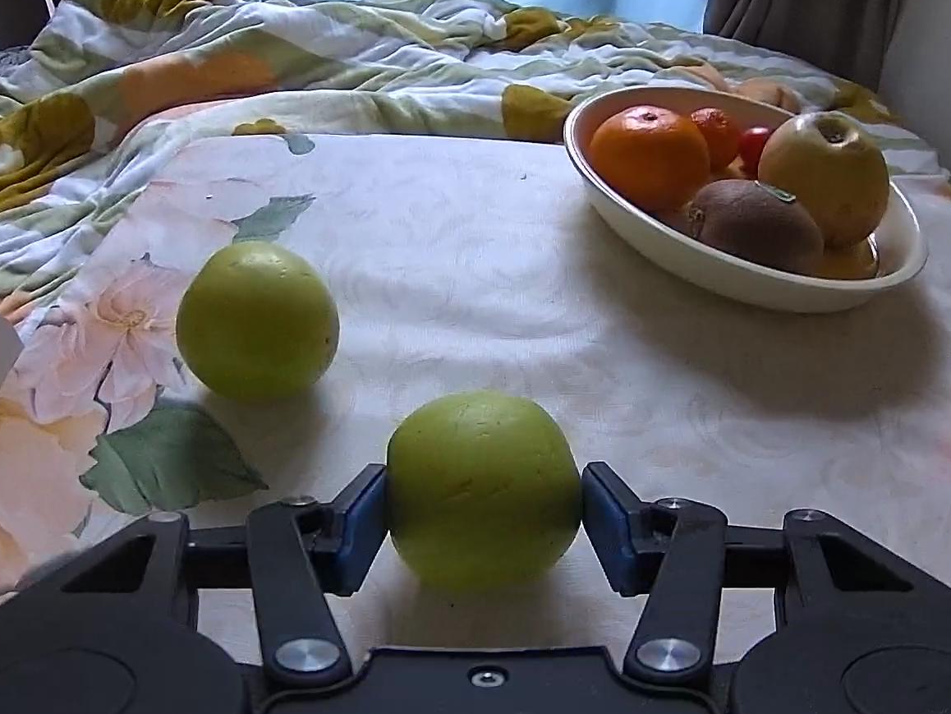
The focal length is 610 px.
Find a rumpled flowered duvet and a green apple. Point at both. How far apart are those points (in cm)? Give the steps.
Rumpled flowered duvet: pixel (158, 94), depth ≈ 71.8 cm
Green apple: pixel (482, 472), depth ≈ 12.6 cm
Difference in the image plane ≈ 59.2 cm
Depth difference = 71.8 - 12.6 = 59.2 cm
Distance = √(difference in the image plane² + depth difference²) = √(59.2² + 59.2²) = 83.7 cm
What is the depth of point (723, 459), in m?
0.194
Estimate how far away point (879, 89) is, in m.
1.149
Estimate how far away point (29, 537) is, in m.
0.153
